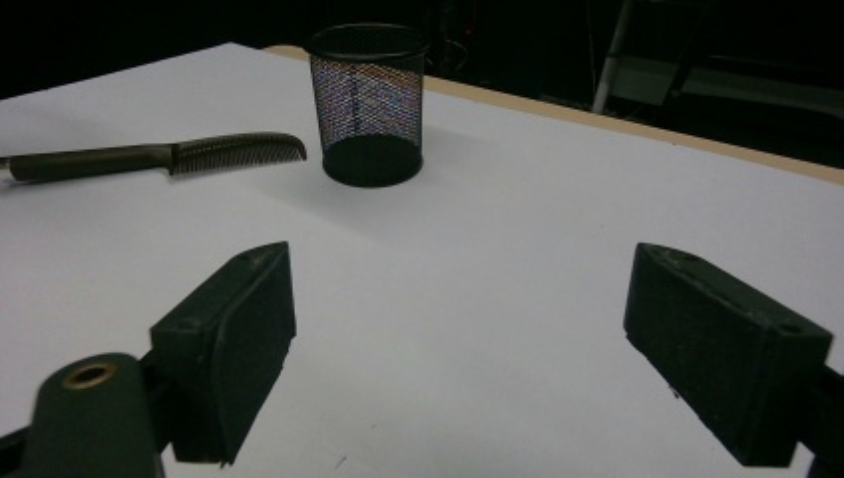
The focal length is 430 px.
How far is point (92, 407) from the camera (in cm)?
5.2
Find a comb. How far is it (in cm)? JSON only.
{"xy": [247, 150], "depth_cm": 36.5}
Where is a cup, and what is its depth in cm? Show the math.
Position in the image: (367, 54)
Endpoints: (317, 105), (421, 105)
Span in pixels = 421 - 317 = 104 px
Physical span ~ 7.4 cm
Distance = focal length * physical span / span in pixels = 430 * 7.4 / 104 = 30.6 cm
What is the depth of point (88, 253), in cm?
26.6
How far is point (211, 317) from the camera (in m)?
0.065
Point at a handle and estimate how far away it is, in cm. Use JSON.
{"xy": [50, 166], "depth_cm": 31.8}
